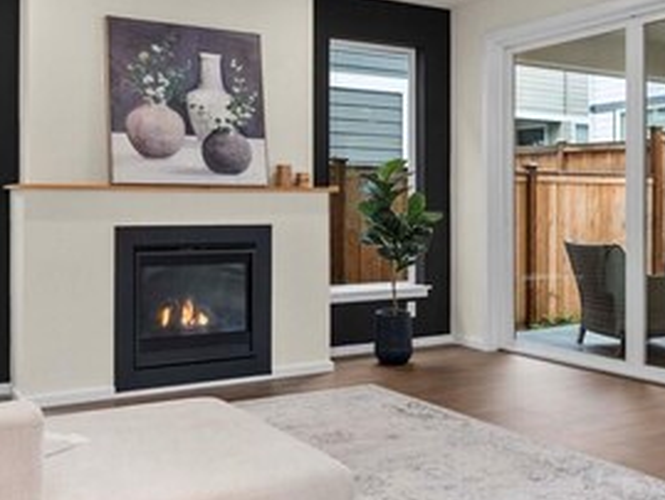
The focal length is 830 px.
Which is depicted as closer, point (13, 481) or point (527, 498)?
point (13, 481)

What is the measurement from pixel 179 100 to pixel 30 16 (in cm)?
95

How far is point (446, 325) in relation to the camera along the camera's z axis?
6808 mm

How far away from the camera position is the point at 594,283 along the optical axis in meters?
5.77

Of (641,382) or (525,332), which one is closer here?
(641,382)

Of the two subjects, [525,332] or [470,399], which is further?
[525,332]

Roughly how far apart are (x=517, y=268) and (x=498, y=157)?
0.88m

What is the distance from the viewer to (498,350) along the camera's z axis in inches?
253

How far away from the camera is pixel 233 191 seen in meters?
5.29

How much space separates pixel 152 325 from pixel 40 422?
3.45m

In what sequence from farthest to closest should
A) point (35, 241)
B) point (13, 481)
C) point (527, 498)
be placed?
1. point (35, 241)
2. point (527, 498)
3. point (13, 481)

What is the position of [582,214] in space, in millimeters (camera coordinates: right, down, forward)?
(1776, -259, 5883)

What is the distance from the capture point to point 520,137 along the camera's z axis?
6.28 m

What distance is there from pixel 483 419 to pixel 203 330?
193cm

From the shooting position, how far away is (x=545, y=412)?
4.49 m

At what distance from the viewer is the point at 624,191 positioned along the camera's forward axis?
5.43 m

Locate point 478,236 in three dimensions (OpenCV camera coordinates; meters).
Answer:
(1.14, -0.11, 6.49)

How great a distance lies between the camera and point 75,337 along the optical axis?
489cm

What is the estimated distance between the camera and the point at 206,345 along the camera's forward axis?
532 centimetres

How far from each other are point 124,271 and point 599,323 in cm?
319

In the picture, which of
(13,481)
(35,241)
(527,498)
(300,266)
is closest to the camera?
(13,481)

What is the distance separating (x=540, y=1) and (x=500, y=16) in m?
0.41

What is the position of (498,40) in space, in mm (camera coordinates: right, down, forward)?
(1256, -1584, 6242)
